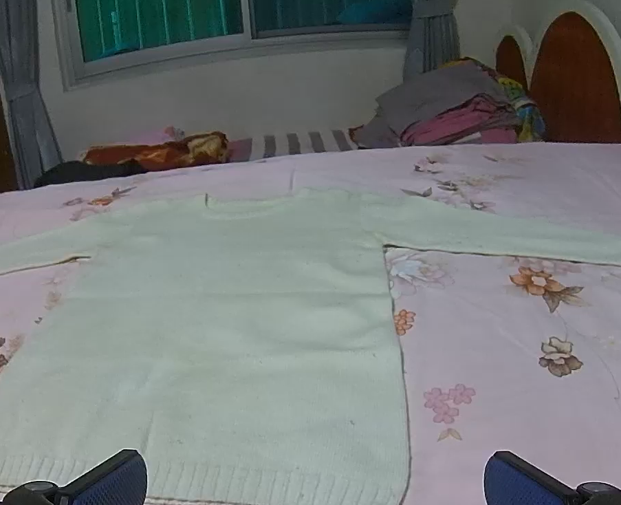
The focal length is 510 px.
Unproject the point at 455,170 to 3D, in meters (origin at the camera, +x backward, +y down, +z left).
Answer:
(-0.847, -0.145, -0.247)

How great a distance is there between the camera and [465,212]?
0.68 metres

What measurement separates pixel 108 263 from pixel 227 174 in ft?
1.12

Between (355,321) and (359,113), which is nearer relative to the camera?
(355,321)

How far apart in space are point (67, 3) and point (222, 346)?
7.625ft

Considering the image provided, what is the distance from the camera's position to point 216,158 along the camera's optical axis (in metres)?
1.67

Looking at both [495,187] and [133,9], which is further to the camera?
[133,9]

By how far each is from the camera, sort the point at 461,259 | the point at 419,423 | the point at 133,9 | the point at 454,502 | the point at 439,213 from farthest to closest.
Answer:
the point at 133,9
the point at 439,213
the point at 461,259
the point at 419,423
the point at 454,502

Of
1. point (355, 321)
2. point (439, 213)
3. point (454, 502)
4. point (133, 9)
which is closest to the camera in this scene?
point (454, 502)

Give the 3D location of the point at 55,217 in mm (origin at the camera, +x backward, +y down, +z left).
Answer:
(-780, -72, 425)

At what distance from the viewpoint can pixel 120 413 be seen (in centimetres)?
36.8

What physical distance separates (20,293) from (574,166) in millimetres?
922

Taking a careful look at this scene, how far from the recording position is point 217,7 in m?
2.16

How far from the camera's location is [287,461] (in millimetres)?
318

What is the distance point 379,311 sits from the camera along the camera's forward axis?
0.47 meters

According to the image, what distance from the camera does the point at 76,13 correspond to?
2080 millimetres

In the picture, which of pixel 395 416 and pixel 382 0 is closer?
pixel 395 416

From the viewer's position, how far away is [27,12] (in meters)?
1.92

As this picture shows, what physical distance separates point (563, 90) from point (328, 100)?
3.522 ft

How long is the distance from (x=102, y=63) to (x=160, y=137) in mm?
489

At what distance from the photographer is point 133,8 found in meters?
2.12

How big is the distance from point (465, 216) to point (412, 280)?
0.634 ft

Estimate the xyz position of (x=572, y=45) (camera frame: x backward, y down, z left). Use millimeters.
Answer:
(-1522, -763, -900)
